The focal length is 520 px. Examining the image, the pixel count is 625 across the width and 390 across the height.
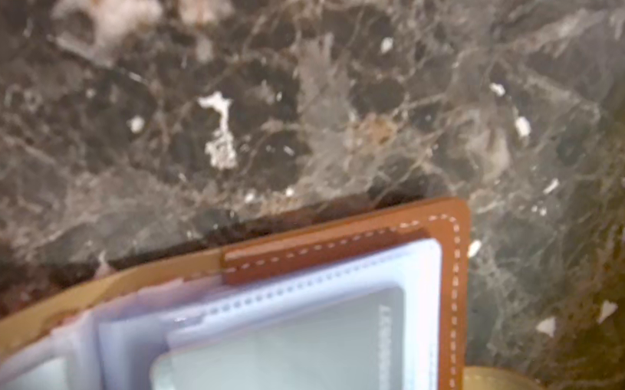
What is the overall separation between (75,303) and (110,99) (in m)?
0.031

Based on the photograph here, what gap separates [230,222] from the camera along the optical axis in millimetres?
94

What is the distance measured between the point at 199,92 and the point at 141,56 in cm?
1.1

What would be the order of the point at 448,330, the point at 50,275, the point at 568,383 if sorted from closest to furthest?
the point at 50,275 < the point at 448,330 < the point at 568,383

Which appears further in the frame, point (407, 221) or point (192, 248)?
point (407, 221)

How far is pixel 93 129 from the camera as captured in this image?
0.254 ft

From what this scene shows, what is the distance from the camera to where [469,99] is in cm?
12.7

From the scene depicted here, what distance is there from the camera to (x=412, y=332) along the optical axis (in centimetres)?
10.9

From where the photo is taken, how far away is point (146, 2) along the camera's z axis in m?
0.081

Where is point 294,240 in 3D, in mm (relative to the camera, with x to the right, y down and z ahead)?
(-4, 8, 97)

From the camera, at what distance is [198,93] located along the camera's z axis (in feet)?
0.288

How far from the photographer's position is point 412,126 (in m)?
0.118

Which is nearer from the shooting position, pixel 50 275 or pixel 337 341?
pixel 50 275

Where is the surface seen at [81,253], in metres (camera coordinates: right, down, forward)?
(-0.037, 0.009, 0.078)

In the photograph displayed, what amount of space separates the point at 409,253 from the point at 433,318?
0.053 feet

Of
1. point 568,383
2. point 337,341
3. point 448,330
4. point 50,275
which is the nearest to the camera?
point 50,275

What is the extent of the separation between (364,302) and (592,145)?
90 mm

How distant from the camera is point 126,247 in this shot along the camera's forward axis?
0.082 metres

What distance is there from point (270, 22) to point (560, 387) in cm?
13.5

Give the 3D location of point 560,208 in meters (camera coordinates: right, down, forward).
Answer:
(0.063, 0.005, 0.153)

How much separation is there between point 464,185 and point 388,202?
23 mm

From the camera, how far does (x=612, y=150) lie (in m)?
0.163

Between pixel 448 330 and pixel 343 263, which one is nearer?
pixel 343 263
